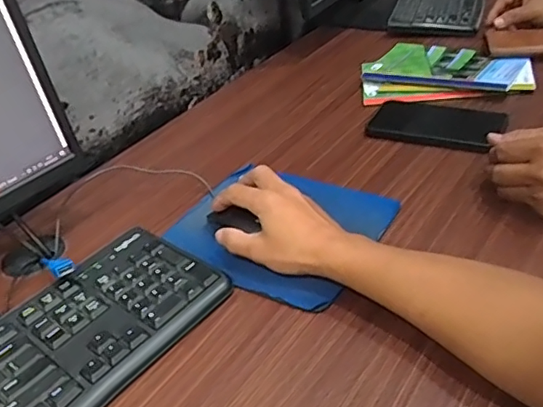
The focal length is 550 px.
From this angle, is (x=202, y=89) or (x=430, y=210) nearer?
(x=430, y=210)

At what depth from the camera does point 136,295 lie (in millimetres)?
499

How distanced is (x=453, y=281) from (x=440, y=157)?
0.893ft

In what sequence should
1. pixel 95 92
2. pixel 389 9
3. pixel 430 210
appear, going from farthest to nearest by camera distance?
1. pixel 389 9
2. pixel 95 92
3. pixel 430 210

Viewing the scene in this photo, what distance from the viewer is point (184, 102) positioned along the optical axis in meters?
0.883

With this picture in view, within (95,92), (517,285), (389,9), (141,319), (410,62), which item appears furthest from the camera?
(389,9)

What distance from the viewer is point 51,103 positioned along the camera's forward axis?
55.7 centimetres

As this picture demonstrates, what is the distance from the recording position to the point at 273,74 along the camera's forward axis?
2.991ft

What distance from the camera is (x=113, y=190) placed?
0.661 meters

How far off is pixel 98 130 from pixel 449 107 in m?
0.468

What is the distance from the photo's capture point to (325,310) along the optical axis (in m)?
0.473

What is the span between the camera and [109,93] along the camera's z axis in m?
0.770

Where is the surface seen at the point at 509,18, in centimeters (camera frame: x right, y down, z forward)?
(37.3, -29.0, 85.3)

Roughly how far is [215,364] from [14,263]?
0.275 m

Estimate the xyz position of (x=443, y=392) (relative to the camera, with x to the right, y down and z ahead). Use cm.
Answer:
(12.5, 13.7, 39.1)

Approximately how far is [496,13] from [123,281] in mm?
740

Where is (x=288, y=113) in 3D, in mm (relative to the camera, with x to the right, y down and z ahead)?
(24, -128, 787)

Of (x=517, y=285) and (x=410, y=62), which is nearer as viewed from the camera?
(x=517, y=285)

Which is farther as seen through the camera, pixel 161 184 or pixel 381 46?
pixel 381 46

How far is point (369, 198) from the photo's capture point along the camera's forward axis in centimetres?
58.9

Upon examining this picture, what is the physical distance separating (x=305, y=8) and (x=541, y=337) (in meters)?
0.665

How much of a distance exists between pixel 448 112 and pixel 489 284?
0.366 metres

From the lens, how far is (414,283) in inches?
16.31
